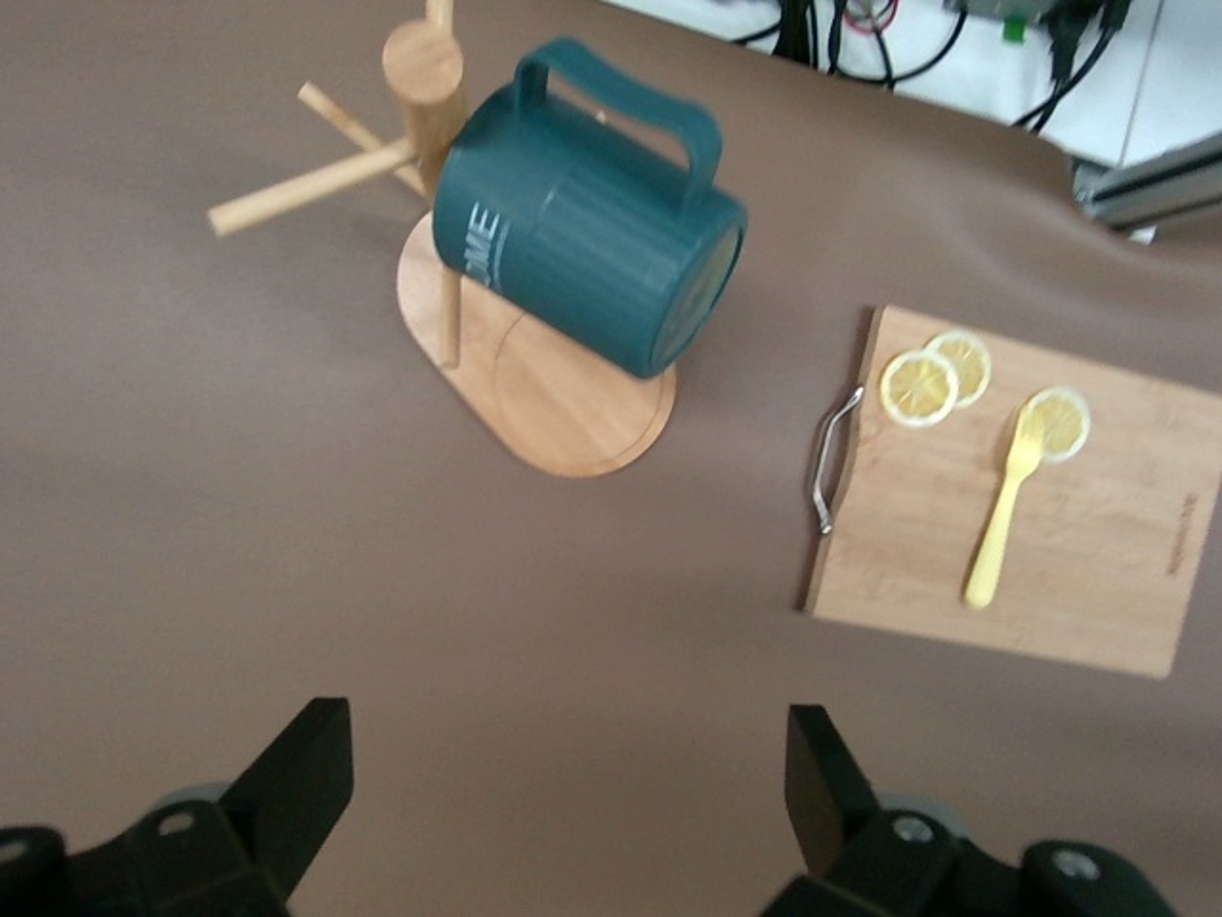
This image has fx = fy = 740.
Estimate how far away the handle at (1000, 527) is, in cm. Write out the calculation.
True span ~ 10.5 cm
Edge pixels: (974, 608), (1017, 479)
Span in the image = sqrt((1017 - 974)**2 + (608 - 479)**2) = 136 px
Depth = focal length * true span / span in the image = 740 * 10.5 / 136 = 57.1 cm
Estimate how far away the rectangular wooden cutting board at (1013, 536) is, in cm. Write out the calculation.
True span ~ 23.5 cm
Edge pixels: (987, 646), (1057, 354)
Span in the image = sqrt((1057 - 987)**2 + (646 - 354)**2) = 300 px
Depth = focal length * true span / span in the image = 740 * 23.5 / 300 = 58.0 cm
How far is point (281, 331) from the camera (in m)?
0.494
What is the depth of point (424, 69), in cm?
22.5
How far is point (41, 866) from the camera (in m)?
0.099
